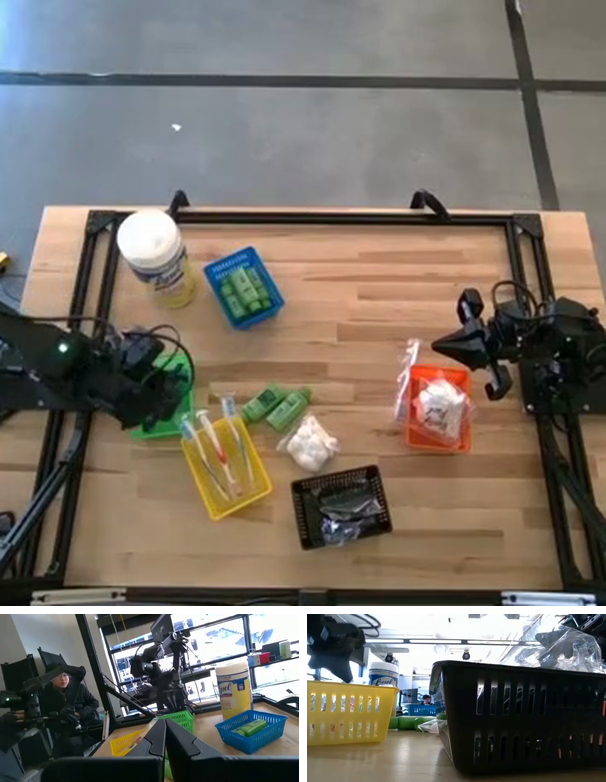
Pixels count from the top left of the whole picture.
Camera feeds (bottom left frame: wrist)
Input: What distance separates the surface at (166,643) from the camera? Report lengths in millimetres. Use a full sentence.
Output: The surface at (166,643) is at a depth of 658 mm.
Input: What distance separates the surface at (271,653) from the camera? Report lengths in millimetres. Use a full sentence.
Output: The surface at (271,653) is at a depth of 2051 mm.
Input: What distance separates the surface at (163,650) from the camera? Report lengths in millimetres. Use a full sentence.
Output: The surface at (163,650) is at a depth of 616 mm.
